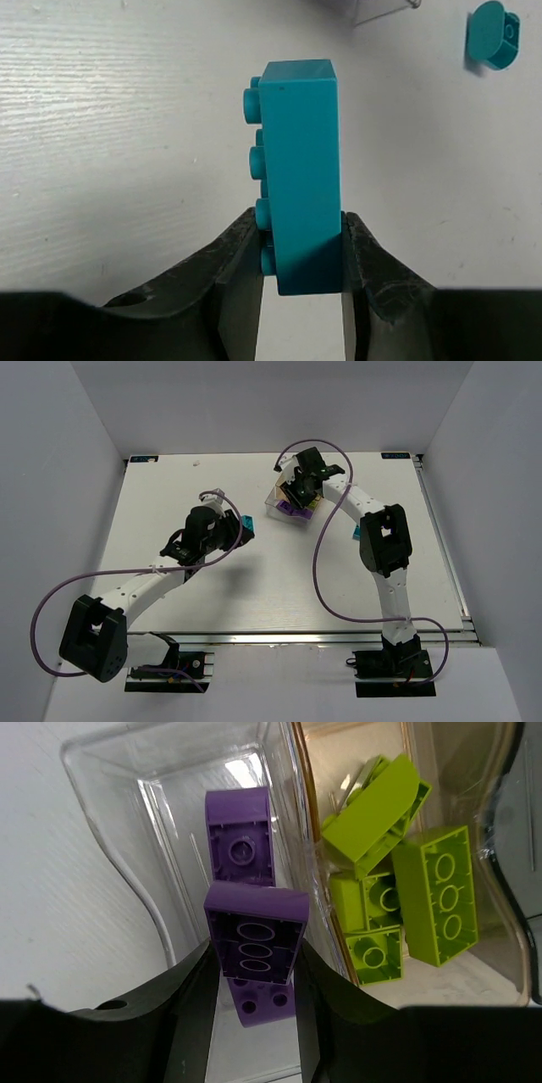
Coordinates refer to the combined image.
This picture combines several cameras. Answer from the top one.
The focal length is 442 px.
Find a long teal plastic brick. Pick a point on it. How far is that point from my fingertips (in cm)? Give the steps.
Where the fingertips would meet: pixel (303, 220), depth: about 14.9 cm
Long teal plastic brick: pixel (303, 156), depth: about 11.3 cm
Forward = object depth - fingertip depth = 11.3 - 14.9 = -3.6 cm
Right of the fingertips: about 0.1 cm
Down from the fingertips: about -2.1 cm
Straight-line distance = sqrt(forward^2 + right^2 + down^2) = sqrt((-3.6)^2 + 0.1^2 + (-2.1)^2) = 4.2 cm
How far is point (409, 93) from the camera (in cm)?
40.2
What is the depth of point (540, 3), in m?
0.566
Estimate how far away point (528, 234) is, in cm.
52.5
